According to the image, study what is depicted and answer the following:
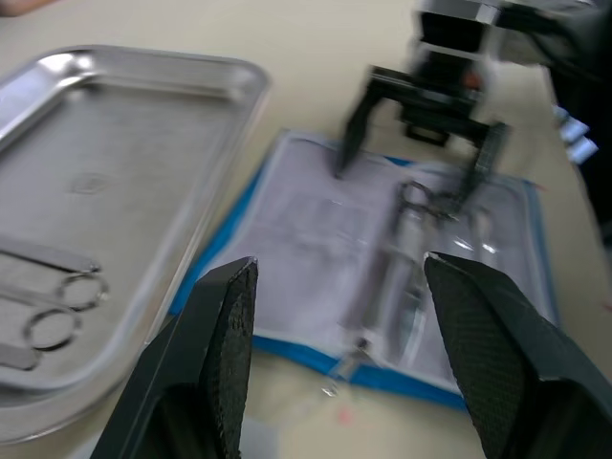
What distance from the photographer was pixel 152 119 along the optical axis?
0.315 metres

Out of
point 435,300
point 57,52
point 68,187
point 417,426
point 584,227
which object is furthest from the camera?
point 57,52

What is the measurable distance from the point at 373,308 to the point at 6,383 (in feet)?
0.542

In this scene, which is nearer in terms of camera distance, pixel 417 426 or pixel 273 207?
pixel 417 426

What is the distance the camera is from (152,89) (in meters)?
0.341

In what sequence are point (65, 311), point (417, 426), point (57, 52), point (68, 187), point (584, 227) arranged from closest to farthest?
point (417, 426) < point (65, 311) < point (584, 227) < point (68, 187) < point (57, 52)

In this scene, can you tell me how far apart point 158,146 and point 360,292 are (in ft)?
0.647

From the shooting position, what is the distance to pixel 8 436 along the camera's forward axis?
0.457ft

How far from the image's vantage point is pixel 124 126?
1.010 ft

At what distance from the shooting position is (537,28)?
0.718ft

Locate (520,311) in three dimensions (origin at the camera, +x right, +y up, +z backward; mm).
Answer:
(38, -14, -65)

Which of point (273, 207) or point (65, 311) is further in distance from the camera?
point (273, 207)

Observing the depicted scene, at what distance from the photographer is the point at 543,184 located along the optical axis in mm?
253

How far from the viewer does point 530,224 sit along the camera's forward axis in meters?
0.222

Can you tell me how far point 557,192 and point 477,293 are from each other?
0.740 feet

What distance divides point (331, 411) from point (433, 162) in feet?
0.618

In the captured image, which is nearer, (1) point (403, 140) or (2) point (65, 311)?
(2) point (65, 311)

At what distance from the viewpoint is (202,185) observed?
0.834 feet

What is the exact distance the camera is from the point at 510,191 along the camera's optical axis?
0.795 feet

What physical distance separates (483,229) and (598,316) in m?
0.070

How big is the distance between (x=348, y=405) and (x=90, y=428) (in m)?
0.103

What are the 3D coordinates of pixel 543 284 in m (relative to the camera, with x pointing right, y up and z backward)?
(0.125, -0.029, -0.192)

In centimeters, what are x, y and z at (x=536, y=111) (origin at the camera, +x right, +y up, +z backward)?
(20.5, 10.4, -32.4)
